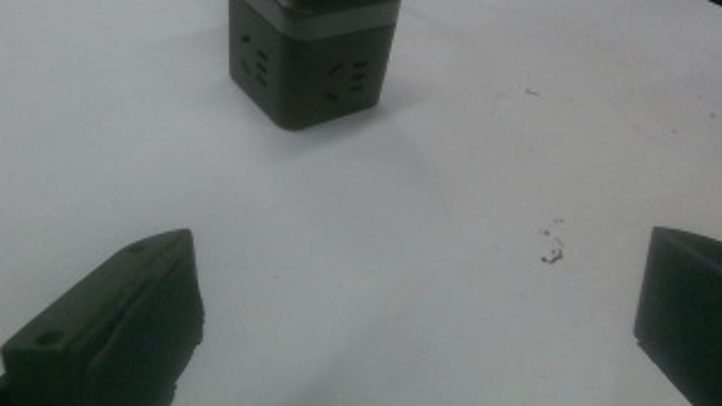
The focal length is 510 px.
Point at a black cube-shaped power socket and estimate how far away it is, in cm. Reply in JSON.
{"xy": [312, 36], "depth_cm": 20.3}
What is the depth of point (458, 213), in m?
0.217
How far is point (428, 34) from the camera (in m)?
0.329
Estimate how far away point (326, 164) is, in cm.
22.4
